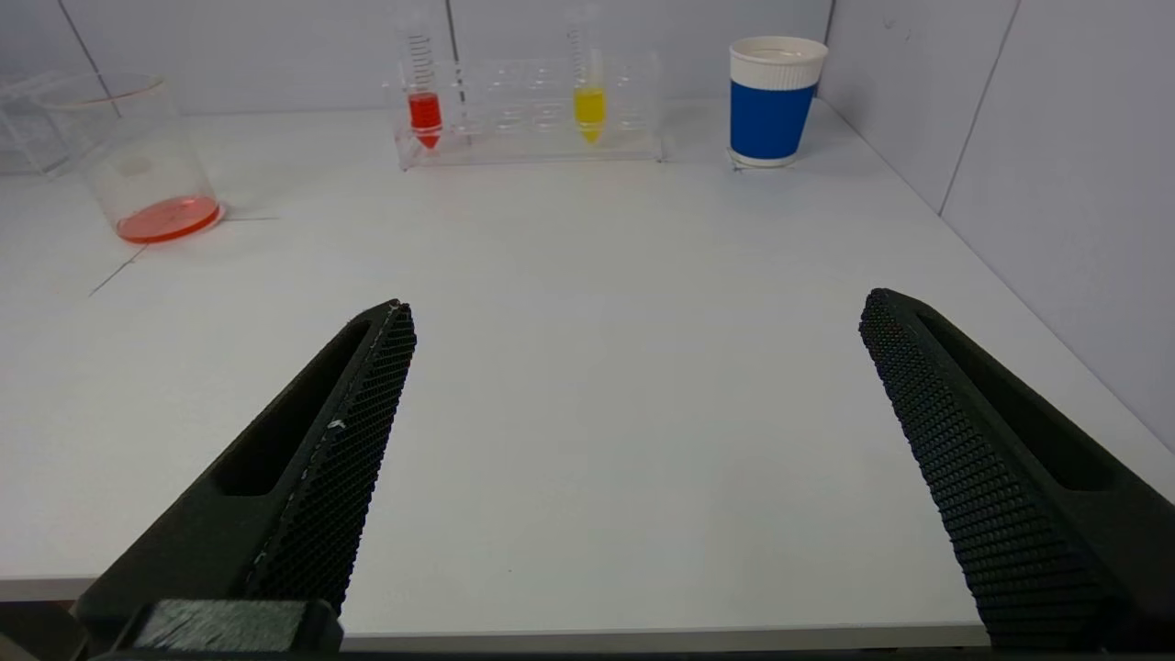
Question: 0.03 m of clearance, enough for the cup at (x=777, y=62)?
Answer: no

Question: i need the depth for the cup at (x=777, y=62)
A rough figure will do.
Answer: It's 46 cm away.

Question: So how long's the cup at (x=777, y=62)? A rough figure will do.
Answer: I make the cup at (x=777, y=62) about 11 cm.

